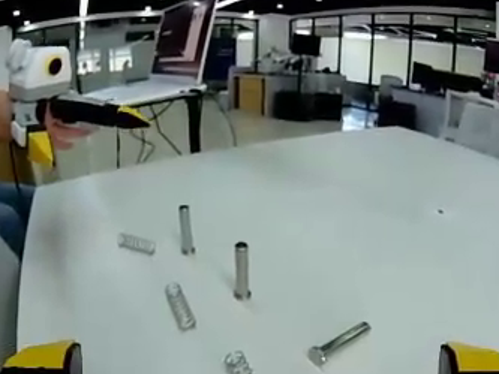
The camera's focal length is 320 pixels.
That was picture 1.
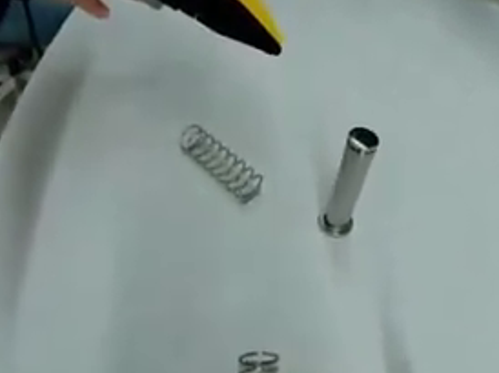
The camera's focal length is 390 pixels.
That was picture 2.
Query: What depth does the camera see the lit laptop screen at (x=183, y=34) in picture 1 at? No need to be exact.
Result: The depth of the lit laptop screen at (x=183, y=34) in picture 1 is 0.8 m.
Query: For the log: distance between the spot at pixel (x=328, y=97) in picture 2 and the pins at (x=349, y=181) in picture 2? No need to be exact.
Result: The real-world distance between the spot at pixel (x=328, y=97) in picture 2 and the pins at (x=349, y=181) in picture 2 is approximately 0.1 m.
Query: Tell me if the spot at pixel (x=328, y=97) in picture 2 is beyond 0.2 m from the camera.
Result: yes
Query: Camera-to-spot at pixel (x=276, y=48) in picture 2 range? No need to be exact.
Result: The scene depth at the spot at pixel (x=276, y=48) in picture 2 is 0.2 m.
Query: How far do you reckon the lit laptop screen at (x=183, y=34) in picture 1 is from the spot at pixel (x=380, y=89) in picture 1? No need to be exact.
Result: The distance from the lit laptop screen at (x=183, y=34) in picture 1 to the spot at pixel (x=380, y=89) in picture 1 is 4.8 m.
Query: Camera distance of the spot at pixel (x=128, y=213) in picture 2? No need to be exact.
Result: The distance between the lens and the spot at pixel (x=128, y=213) in picture 2 is 0.2 m.
